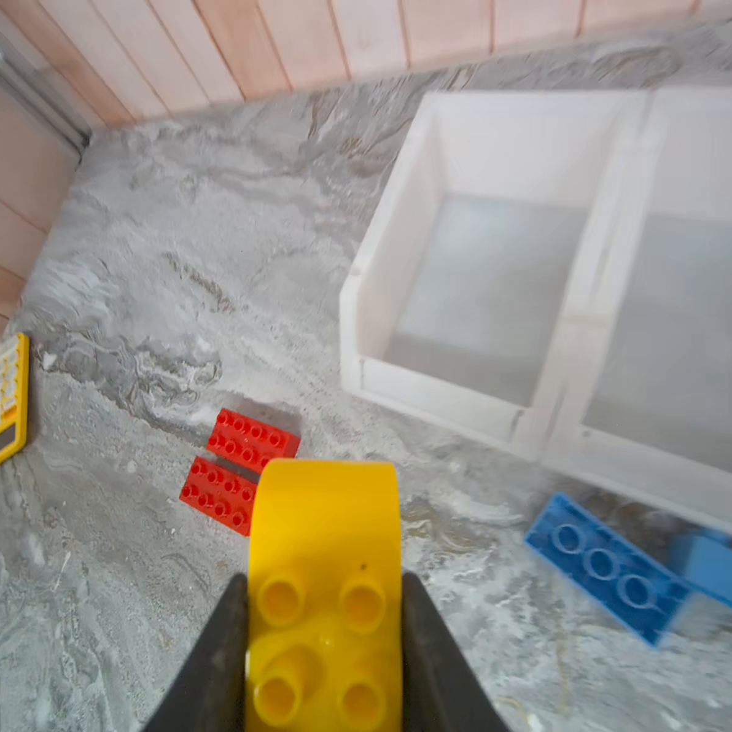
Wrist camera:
Set the gripper width for the blue lego at (607, 566): how wide is it? Roughly is fine. -> roughly 30 millimeters
What distance separates the blue lego at (607, 566) from the camera? Roughly is fine. -> roughly 200 millimeters
What's the distance to the yellow lego at (325, 528) from the camera position? Roughly is fine. -> roughly 87 millimeters
